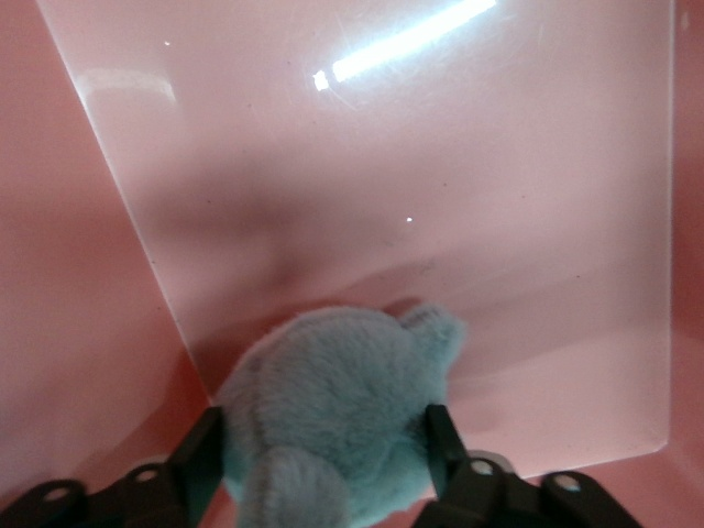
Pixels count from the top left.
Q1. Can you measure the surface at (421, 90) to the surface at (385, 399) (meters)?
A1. 0.111 meters

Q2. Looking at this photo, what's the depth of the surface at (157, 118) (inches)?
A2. 6.3 inches

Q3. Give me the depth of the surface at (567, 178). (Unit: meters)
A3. 0.170 meters

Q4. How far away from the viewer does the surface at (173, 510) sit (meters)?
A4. 0.089 meters

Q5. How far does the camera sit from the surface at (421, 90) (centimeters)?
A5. 15.8 centimeters

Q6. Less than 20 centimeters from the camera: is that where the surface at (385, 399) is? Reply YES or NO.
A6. YES

